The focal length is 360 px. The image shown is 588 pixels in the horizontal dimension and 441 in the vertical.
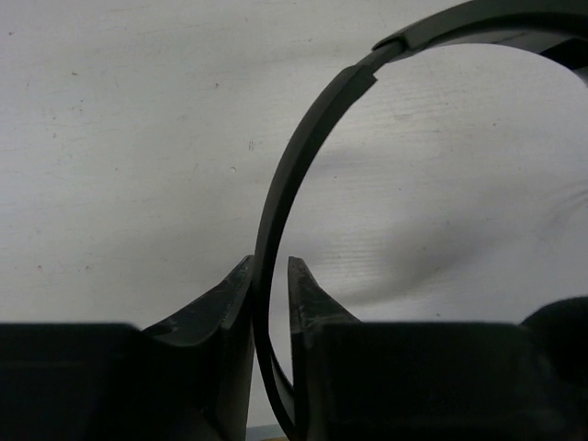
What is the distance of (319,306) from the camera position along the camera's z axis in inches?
3.59

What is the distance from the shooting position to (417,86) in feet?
0.781

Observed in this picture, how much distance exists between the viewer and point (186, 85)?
23.8 cm

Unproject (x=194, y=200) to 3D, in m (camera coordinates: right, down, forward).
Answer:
(-0.064, -0.016, 0.247)

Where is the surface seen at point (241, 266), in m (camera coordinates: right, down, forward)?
(-0.016, 0.015, 0.128)

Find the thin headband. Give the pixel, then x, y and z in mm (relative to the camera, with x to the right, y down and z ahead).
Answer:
(299, 165), at (3, -14, 90)

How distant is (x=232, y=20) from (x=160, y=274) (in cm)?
17.7

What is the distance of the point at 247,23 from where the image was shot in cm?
23.4

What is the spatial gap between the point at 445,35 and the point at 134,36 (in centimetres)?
21.9

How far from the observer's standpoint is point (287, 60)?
236mm

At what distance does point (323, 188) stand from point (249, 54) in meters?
0.101

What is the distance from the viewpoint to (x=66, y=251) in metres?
0.251

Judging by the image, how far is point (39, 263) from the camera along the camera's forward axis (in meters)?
0.252

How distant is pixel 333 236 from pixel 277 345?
8.9 cm

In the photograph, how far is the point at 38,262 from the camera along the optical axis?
25.2 cm
